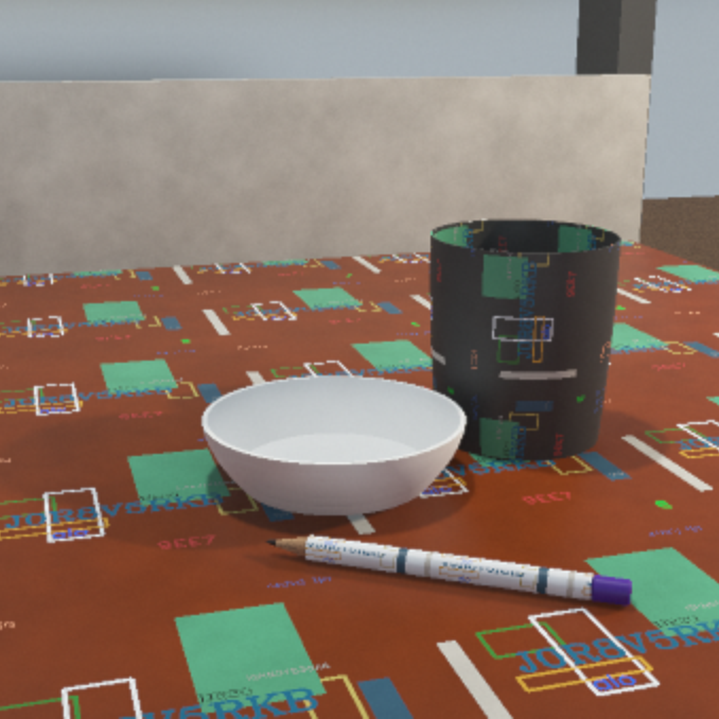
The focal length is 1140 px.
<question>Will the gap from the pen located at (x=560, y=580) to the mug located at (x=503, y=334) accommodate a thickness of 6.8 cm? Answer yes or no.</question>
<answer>yes</answer>
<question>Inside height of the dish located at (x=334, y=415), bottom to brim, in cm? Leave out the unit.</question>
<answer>2.6</answer>
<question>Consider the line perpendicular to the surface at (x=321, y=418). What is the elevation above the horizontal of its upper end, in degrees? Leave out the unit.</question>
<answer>34</answer>
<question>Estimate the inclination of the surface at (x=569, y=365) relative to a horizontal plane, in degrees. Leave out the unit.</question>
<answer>87</answer>
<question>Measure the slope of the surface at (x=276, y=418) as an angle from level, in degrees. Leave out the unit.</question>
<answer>59</answer>
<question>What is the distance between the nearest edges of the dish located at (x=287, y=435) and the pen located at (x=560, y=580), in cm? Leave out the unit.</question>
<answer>2.7</answer>
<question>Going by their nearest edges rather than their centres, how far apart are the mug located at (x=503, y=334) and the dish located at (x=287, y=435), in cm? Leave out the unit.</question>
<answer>0.8</answer>
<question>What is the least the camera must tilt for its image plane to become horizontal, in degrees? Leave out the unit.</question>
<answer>73</answer>
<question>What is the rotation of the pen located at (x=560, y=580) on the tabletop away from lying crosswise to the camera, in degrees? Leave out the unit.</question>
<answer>17</answer>
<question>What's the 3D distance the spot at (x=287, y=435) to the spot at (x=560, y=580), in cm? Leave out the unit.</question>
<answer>19.6</answer>
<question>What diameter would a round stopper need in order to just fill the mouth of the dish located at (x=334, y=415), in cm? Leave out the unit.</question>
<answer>11.9</answer>
